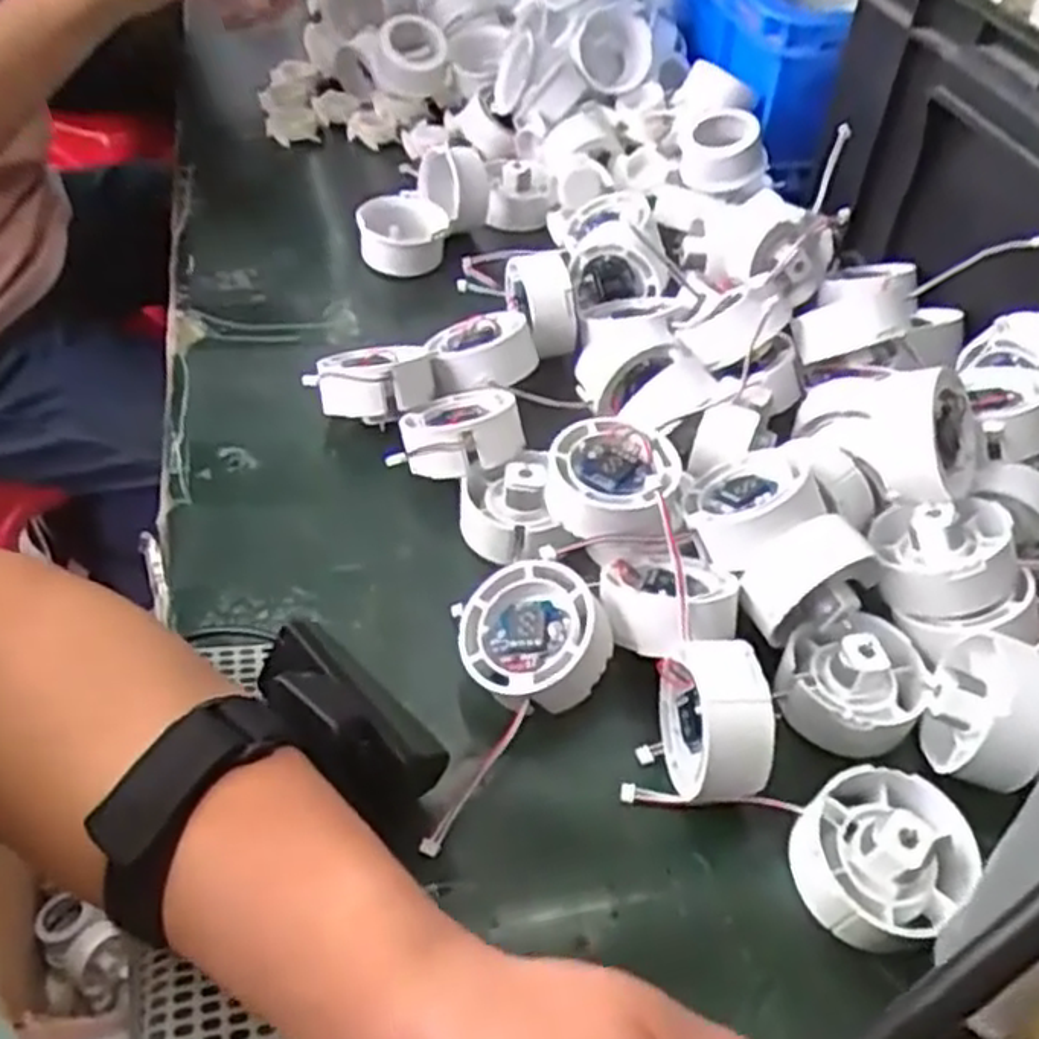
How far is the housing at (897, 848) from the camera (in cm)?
32.0
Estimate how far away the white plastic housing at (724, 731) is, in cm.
34.7
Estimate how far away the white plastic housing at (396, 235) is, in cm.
60.4
